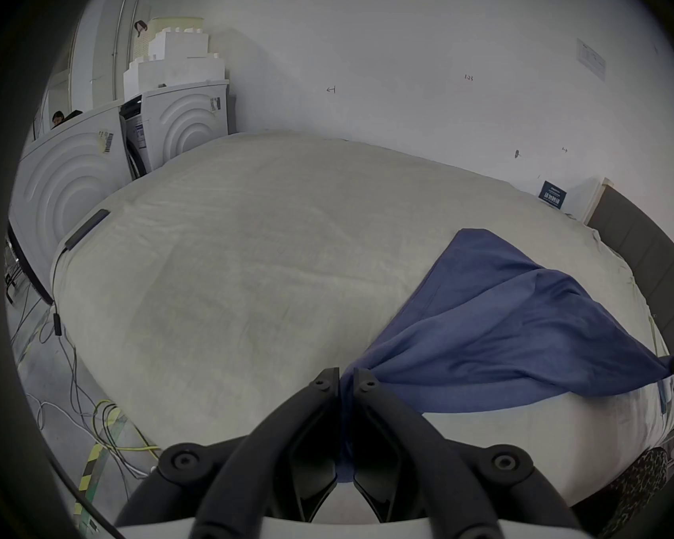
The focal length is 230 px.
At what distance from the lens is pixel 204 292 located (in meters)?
0.25

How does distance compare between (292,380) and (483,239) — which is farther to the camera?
(483,239)

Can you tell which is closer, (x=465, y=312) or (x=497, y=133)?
(x=465, y=312)

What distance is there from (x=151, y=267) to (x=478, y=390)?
1.523ft

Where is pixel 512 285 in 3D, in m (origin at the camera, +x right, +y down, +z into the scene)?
(0.256, 0.023, 0.262)

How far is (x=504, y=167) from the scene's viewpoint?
0.85m

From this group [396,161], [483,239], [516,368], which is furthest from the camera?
[396,161]

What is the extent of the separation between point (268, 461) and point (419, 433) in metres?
0.05

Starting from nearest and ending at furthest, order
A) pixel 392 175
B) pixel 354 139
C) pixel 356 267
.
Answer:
pixel 356 267, pixel 392 175, pixel 354 139

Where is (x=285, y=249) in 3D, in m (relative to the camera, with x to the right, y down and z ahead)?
(-0.075, -0.029, 0.322)

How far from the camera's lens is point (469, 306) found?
24.3 centimetres

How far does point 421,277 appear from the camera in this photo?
0.30m

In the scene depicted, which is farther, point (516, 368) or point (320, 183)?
point (320, 183)

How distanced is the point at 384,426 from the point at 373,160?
77.6 cm

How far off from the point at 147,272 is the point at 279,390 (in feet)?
0.90

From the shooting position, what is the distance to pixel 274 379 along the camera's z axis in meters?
0.19

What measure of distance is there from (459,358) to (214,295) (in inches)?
11.48

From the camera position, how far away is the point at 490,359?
20.1 cm

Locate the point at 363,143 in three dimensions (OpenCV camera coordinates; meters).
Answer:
(0.126, -0.615, 0.980)

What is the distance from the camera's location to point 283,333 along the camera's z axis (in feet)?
0.74

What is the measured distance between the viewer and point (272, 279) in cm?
27.8

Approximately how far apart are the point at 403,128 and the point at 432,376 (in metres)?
1.12

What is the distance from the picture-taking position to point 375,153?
81.6 centimetres
